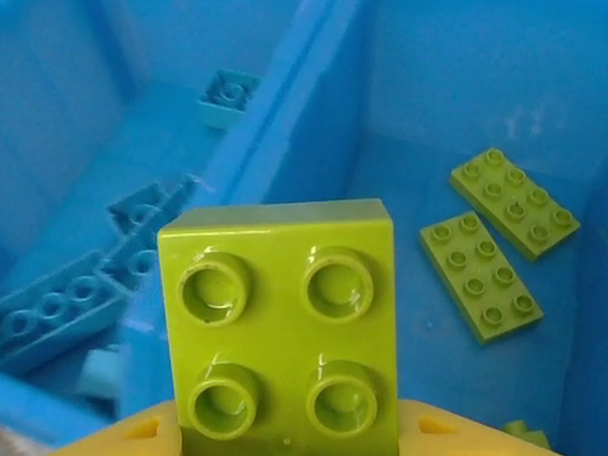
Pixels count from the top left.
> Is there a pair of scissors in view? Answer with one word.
No
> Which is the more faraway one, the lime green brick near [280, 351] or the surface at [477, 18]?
The surface at [477, 18].
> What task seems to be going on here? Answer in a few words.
Sorting toy bricks by colour
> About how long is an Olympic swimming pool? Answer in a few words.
About 50 metres
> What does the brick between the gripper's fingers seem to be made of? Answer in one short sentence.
It seems to be made of shiny plastic.
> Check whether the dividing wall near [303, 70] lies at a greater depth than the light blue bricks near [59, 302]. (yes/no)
No.
